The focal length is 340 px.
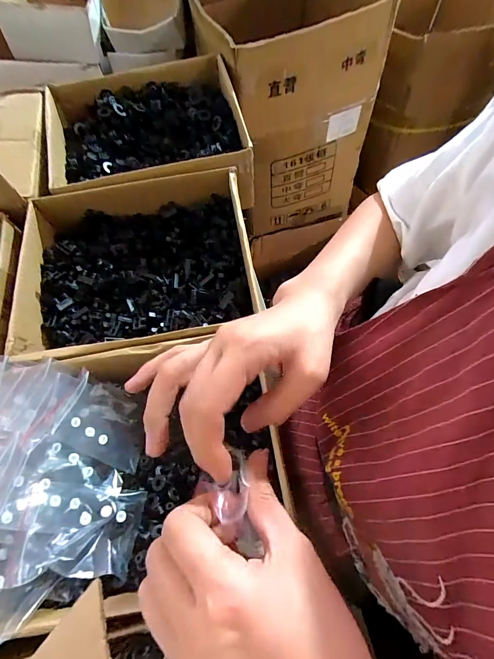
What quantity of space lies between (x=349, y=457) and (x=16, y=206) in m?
0.541

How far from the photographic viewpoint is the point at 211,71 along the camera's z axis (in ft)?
1.968

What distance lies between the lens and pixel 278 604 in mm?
163

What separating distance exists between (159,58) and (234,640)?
0.928m

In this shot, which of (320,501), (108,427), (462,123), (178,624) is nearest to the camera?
(178,624)

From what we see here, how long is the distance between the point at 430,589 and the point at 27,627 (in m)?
0.336

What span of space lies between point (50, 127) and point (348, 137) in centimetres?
61.2

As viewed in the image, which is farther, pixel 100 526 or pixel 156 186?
pixel 156 186

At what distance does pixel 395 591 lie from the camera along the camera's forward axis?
21.5 cm

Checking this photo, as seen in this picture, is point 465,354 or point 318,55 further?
point 318,55

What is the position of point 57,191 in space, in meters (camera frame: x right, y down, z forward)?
(-0.279, -0.203, 0.492)

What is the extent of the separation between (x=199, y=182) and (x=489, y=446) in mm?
467

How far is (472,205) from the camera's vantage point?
22.4 centimetres

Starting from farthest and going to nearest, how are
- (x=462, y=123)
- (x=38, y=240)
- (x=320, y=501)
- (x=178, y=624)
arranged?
1. (x=462, y=123)
2. (x=38, y=240)
3. (x=320, y=501)
4. (x=178, y=624)

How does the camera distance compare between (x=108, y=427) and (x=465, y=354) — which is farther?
(x=108, y=427)

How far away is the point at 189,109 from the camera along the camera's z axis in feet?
1.895

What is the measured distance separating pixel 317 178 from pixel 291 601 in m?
0.855

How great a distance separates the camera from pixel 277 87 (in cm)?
61.1

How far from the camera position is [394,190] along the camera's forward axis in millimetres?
345

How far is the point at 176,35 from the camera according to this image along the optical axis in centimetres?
65.4

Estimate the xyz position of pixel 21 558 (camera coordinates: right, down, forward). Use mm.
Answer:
(-202, 205, 311)

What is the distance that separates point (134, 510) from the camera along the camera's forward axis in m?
0.374

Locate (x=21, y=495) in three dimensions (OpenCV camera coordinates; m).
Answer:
(-0.218, 0.160, 0.334)
